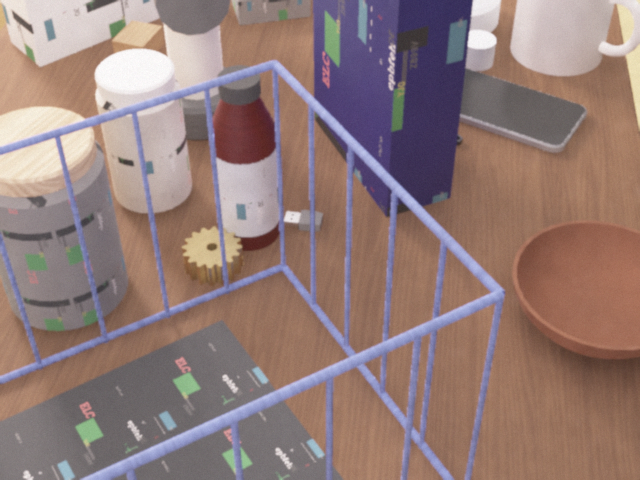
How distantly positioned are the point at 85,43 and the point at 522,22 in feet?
1.410

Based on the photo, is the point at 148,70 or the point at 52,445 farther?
the point at 148,70

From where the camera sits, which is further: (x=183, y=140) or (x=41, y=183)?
(x=183, y=140)

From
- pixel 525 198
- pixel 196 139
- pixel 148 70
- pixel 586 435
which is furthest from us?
pixel 196 139

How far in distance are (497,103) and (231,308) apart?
1.099 ft

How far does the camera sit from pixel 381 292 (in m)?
0.724

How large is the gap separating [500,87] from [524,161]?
0.101m

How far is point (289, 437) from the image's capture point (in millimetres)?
593

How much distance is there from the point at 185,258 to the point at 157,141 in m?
0.092

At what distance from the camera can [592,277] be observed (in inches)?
28.63

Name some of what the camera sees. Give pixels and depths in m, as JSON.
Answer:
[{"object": "phone", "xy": [519, 112], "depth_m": 0.875}, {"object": "bowl", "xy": [583, 286], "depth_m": 0.722}]

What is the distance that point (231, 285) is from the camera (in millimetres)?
721

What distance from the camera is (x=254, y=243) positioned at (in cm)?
75.2

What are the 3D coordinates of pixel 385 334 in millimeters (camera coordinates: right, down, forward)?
(41, 59, 607)

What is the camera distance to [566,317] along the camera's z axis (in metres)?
0.699

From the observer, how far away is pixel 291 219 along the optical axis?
2.538 ft

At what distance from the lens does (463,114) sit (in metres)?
0.873

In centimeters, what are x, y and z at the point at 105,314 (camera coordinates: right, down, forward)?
(-15.5, 5.4, 69.9)
